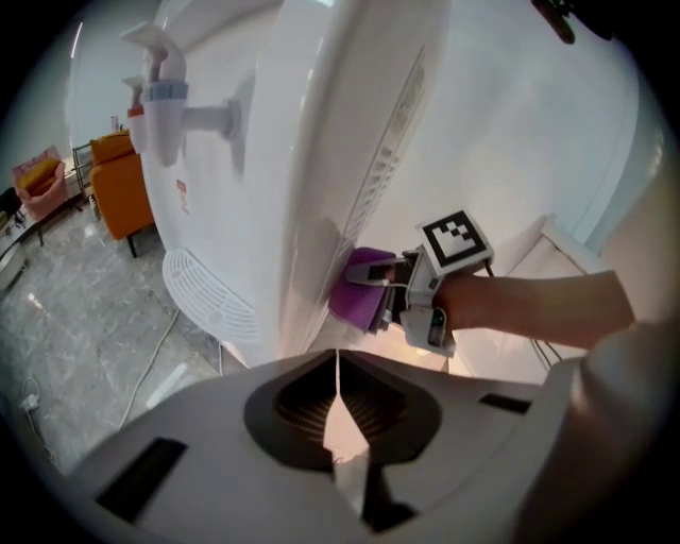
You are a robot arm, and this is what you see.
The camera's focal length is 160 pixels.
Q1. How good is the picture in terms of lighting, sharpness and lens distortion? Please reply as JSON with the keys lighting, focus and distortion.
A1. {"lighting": "bright indoor light, with dark corners from the lens", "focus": "somewhat soft", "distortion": "strong fisheye curvature"}

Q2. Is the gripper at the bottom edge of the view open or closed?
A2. It looks closed, or nearly so.

Q3. How far away from the viewer does the ribbed grille at (206, 293) sit?
A3. 7.6 in

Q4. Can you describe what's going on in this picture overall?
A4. A fisheye view shows a white water dispenser with taps close to the camera, while a person's arm reaches in from the right with a hand-held device bearing a black-and-white square marker and presses something purple against the dispenser's side. Part of the camera's own gripper fills the bottom of the view. Behind, on a grey marble-look floor, there are an orange chair and a pink chair with a yellow cushion.

